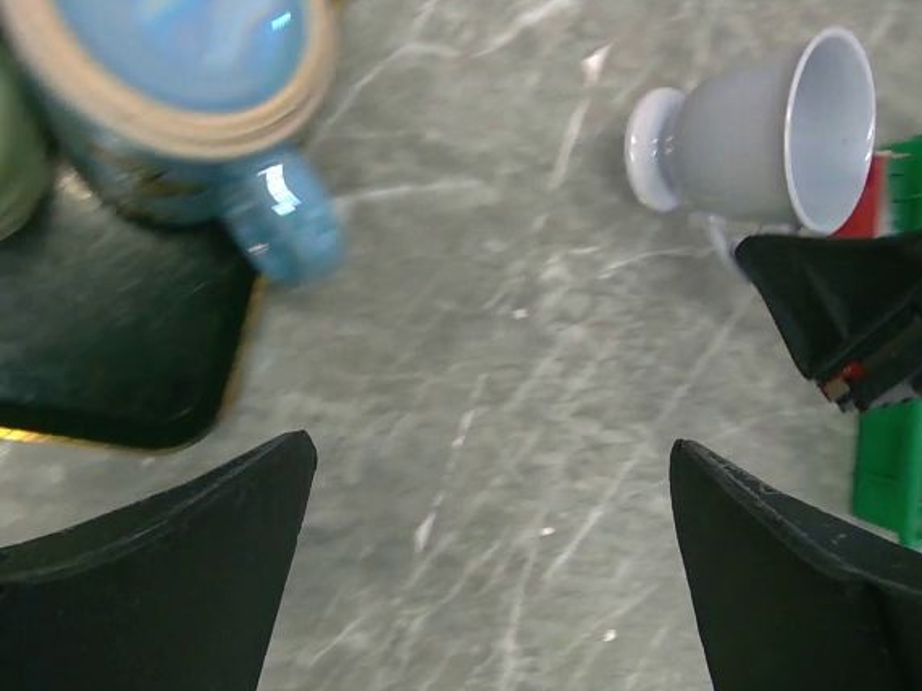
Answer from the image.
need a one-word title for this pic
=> Mugs
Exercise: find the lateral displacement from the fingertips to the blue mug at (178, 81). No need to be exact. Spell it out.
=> left by nine centimetres
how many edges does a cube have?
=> A cube has 12 edges.
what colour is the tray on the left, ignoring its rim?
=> The tray is black.
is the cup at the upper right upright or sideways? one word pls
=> Sideways
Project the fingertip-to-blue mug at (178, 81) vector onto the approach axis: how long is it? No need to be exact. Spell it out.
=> nine centimetres
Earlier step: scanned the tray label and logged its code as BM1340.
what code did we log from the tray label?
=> The logged tray code was BM1340.
